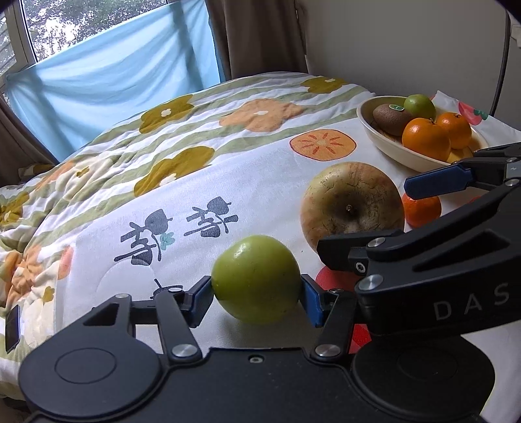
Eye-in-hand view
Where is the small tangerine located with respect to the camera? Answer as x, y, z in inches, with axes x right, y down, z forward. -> (5.5, -0.6, 6.6)
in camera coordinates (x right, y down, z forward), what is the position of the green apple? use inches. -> (0.0, 1.1, 4.8)
